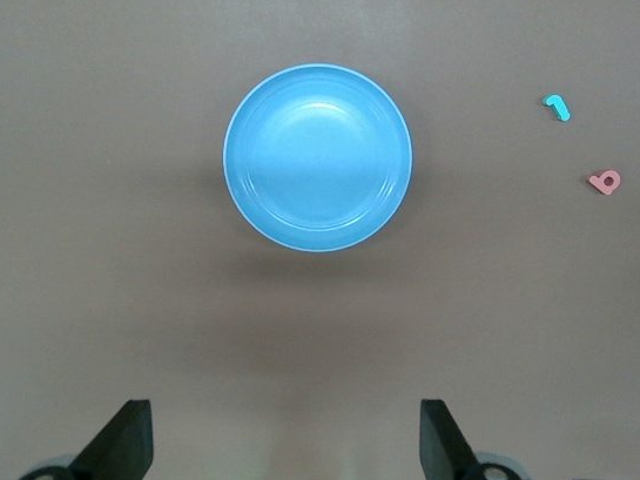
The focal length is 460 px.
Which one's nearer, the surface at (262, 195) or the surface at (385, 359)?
surface at (262, 195)
